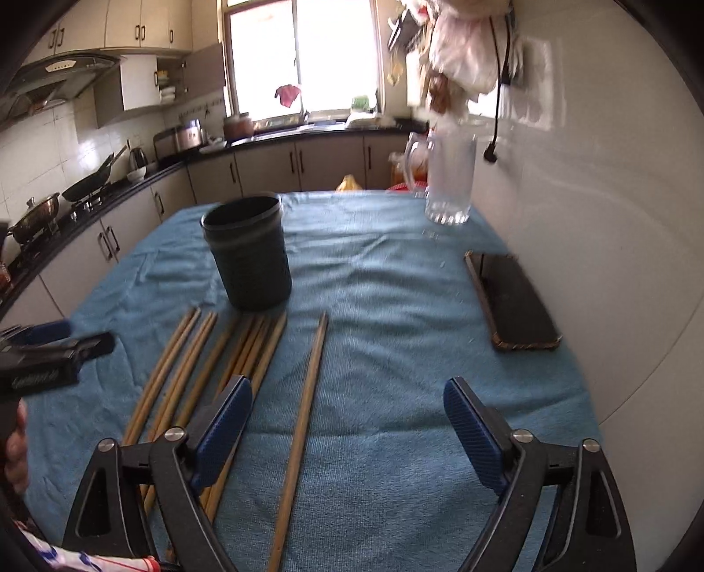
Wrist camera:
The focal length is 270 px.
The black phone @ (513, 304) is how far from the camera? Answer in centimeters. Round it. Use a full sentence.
From the viewpoint of this photo, the black phone @ (513, 304) is 25 centimeters away.
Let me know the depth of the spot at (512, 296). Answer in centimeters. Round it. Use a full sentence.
The estimated depth of the spot at (512, 296) from the camera is 26 centimeters.
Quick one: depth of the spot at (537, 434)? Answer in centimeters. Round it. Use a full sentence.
In camera coordinates, the spot at (537, 434) has a depth of 15 centimeters.
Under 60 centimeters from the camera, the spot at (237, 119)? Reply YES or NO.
NO
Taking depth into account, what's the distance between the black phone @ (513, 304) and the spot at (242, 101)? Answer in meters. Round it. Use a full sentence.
In the real scene, the black phone @ (513, 304) and the spot at (242, 101) are separated by 2.31 meters, point to point.
